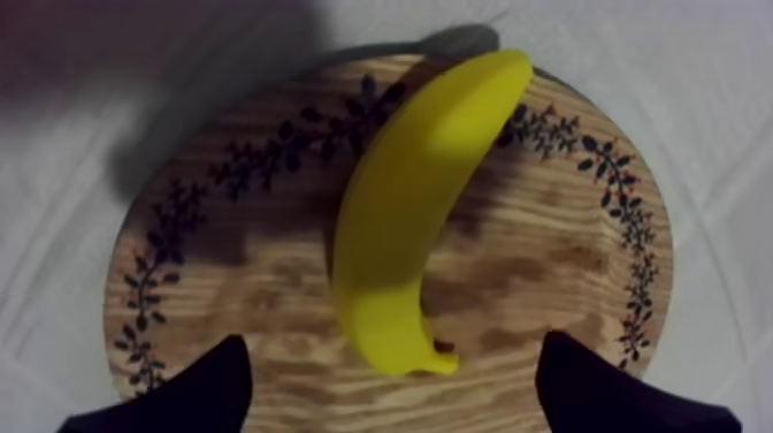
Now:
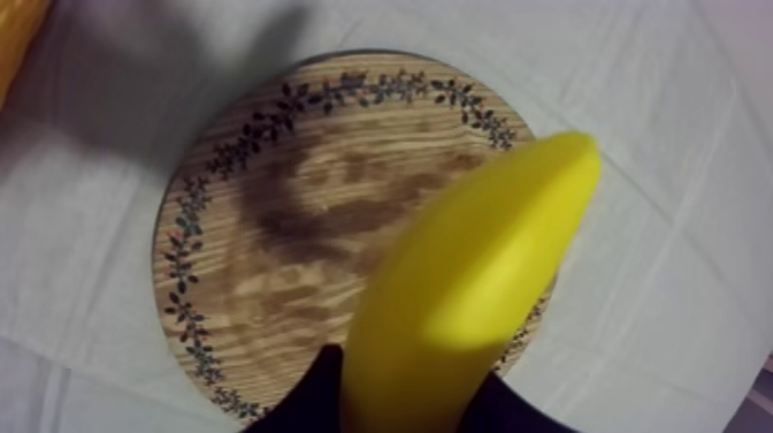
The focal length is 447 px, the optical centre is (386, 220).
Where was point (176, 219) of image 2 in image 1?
[149, 234]
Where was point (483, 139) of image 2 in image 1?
[616, 234]
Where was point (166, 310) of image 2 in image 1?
[116, 343]
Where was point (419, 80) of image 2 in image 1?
[569, 129]
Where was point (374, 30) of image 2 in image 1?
[525, 31]
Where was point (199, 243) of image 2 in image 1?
[176, 275]
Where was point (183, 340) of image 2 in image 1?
[133, 382]
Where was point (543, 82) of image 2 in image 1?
[699, 173]
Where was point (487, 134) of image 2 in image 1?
[623, 228]
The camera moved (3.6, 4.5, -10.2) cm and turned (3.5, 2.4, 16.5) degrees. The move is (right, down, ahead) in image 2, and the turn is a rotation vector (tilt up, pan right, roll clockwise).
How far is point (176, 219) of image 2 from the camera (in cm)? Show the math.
Match in image 1: (149, 234)
Lens distortion: too large to triangulate
Depth by eye: about 26.2 cm
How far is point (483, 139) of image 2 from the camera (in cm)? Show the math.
Match in image 1: (616, 234)
Lens distortion: too large to triangulate
Depth by eye: about 30.8 cm
